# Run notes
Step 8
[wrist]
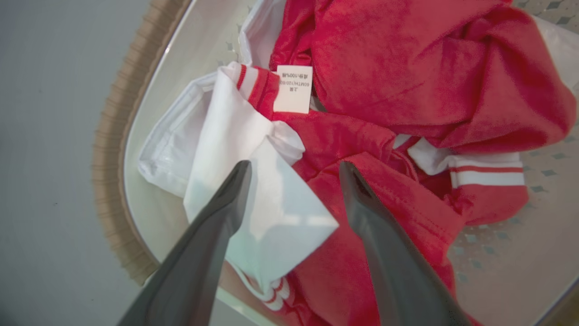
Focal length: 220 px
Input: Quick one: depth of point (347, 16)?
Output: 12.4 cm
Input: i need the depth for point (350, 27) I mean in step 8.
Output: 12.4 cm
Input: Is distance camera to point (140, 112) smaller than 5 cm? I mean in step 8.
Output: no
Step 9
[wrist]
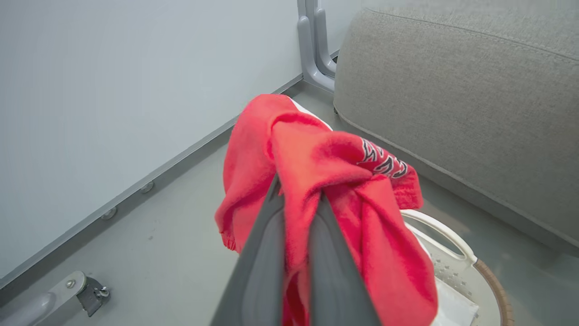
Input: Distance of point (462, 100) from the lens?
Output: 31.1 cm
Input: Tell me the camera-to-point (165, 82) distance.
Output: 47.2 cm
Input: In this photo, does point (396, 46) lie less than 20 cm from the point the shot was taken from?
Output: no
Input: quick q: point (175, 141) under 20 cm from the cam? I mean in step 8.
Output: yes
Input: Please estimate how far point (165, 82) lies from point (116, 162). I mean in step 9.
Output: 21.7 cm
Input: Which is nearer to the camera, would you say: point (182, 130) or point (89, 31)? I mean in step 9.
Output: point (89, 31)
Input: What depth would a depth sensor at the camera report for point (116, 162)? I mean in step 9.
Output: 49.2 cm
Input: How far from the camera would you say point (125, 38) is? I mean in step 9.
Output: 38.6 cm
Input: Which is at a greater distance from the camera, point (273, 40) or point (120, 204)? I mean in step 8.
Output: point (273, 40)
